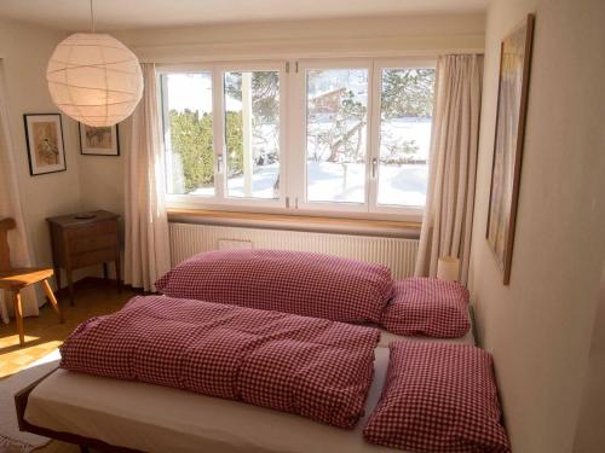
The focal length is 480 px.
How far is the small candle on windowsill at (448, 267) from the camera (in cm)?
306.2
